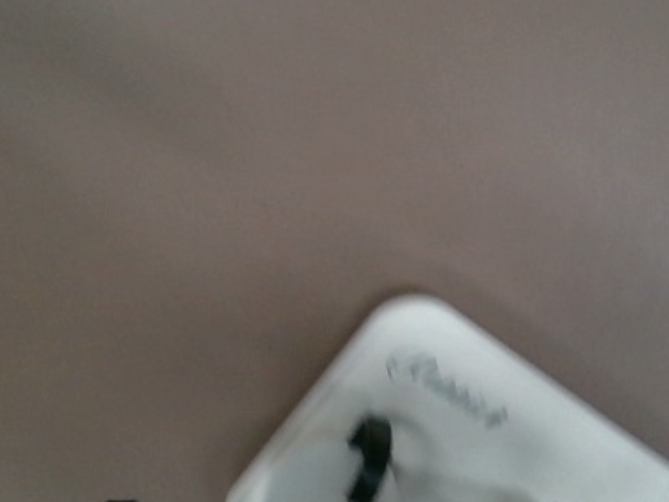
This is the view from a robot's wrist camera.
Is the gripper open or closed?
Can't tell; the gripper isn't clearly visible.
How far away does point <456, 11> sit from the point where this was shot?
Estimated at 14.9 in.
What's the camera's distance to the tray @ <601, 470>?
17.9 in or so.
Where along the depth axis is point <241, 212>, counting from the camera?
Somewhere near 16.3 in.
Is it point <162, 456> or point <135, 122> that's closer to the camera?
The nearer one is point <135, 122>.
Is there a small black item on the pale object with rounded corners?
Yes, a small black item is on it.
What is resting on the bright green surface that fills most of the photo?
The surface is brownish-grey, not bright green, and a white object with rounded corners is on it.
